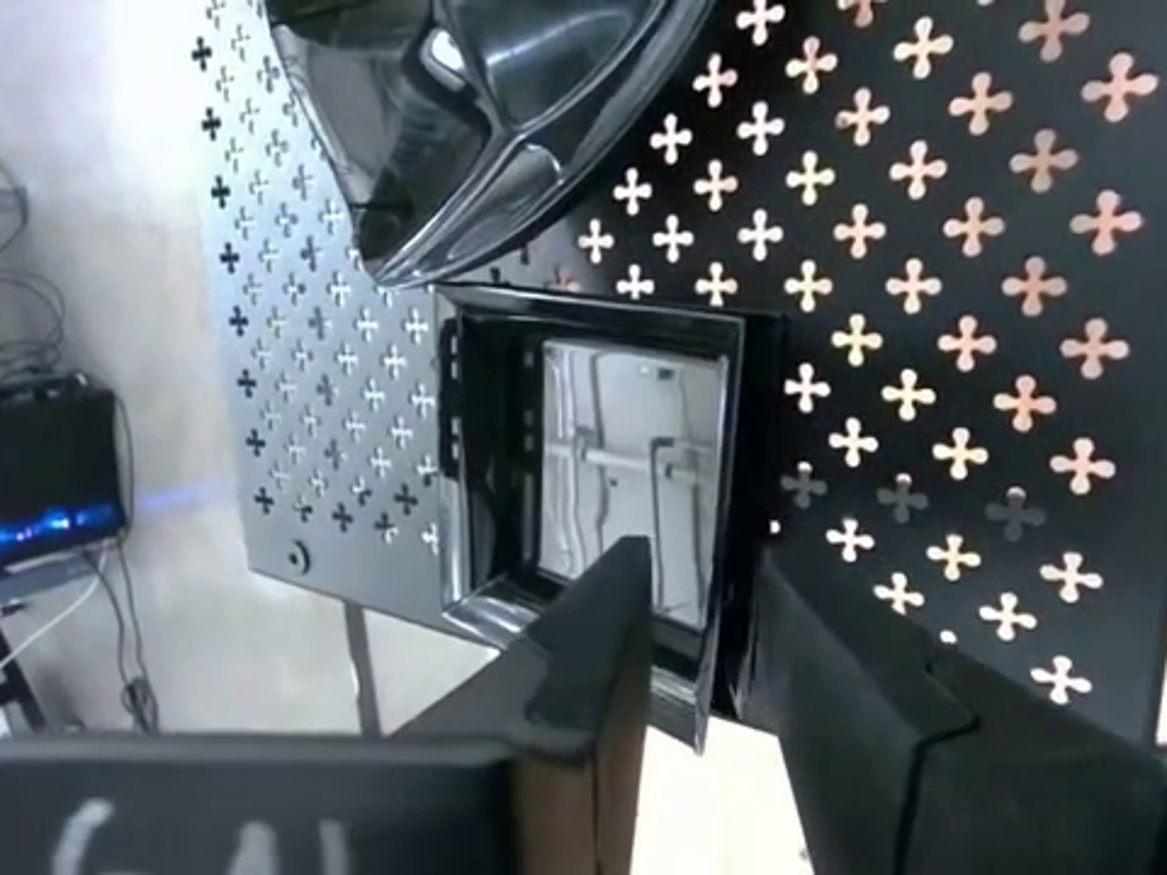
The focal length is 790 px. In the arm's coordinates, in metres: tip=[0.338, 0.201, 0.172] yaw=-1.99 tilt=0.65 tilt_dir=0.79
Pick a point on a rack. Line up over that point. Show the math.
Rack: pixel (956, 319)
Going straight down, the gripper lands at: (800, 540)
Gap right in the image: about 0.024 m
Gap up in the image: about 0.036 m
Image right, in the arm's axes = (cos(yaw), sin(yaw)) = (cos(-1.99), sin(-1.99)) = (-0.407, -0.913)
Image up, in the arm's axes = (-sin(yaw), cos(yaw)) = (0.913, -0.407)
Move = gap right * image right + gap up * image up = 0.024 * (-0.407, -0.913) + 0.036 * (0.913, -0.407) = (0.023, -0.037) m
New position = tip + move = (0.338, 0.201) + (0.023, -0.037) = (0.361, 0.164) m
Distance to move = sqrt(0.023^2 + (-0.037)^2) = 0.044 m
Lined up before the move (within 0.02 m)? 0.044 >= 0.02, so no
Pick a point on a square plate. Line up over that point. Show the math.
Square plate: pixel (618, 497)
Going straight down, the gripper lands at: (800, 540)
Gap right in the image: about -0.031 m
Gap up in the image: about 0.005 m
Image right, in the arm's axes = (cos(yaw), sin(yaw)) = (cos(-1.99), sin(-1.99)) = (-0.407, -0.913)
Image up, in the arm's axes = (-sin(yaw), cos(yaw)) = (0.913, -0.407)
Move = gap right * image right + gap up * image up = -0.031 * (-0.407, -0.913) + 0.005 * (0.913, -0.407) = (0.017, 0.026) m
New position = tip + move = (0.338, 0.201) + (0.017, 0.026) = (0.355, 0.227) m
Distance to move = sqrt(0.017^2 + 0.026^2) = 0.031 m
Lined up before the move (within 0.02 m)? 0.031 >= 0.02, so no
